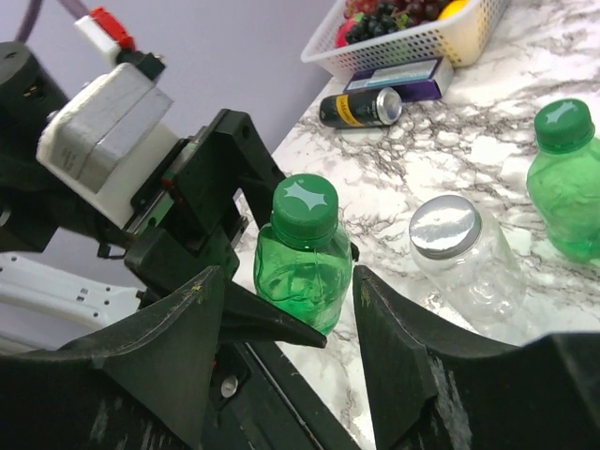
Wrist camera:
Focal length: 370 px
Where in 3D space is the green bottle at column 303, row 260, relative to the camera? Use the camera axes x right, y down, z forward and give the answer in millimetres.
(0, 16, 183)
